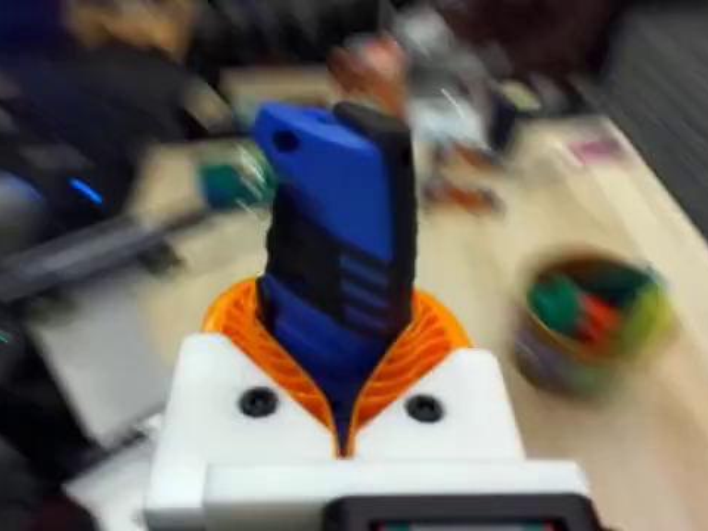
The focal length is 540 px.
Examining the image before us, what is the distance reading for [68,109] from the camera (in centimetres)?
98.2

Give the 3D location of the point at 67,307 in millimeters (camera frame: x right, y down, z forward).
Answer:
(-163, 24, 301)

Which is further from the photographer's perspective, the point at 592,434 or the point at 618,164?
the point at 618,164

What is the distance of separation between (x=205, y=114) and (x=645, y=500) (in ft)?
2.833

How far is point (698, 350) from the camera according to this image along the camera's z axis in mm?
609

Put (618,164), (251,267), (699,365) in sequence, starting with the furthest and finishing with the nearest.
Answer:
(618,164)
(251,267)
(699,365)

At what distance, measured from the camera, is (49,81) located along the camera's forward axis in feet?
3.477

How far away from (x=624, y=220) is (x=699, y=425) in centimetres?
30.3

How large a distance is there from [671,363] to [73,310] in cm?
58.9

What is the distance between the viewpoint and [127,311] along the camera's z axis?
1.067 feet

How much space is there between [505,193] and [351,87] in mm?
280

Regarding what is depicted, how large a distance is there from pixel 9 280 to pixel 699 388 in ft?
2.073

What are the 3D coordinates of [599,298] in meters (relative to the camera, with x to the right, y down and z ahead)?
(0.262, 0.035, 0.587)

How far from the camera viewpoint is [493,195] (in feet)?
2.555

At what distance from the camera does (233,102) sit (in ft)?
3.243

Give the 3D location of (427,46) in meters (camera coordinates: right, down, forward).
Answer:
(0.163, -0.492, 1.209)

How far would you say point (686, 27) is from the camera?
2.834m

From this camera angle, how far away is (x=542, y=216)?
30.07 inches

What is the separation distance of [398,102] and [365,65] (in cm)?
7.4

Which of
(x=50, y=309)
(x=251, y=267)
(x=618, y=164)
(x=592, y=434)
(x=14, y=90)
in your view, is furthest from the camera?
(x=14, y=90)

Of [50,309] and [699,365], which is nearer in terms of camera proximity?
[50,309]

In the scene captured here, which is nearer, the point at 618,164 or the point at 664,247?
the point at 664,247

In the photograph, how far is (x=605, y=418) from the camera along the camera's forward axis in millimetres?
553
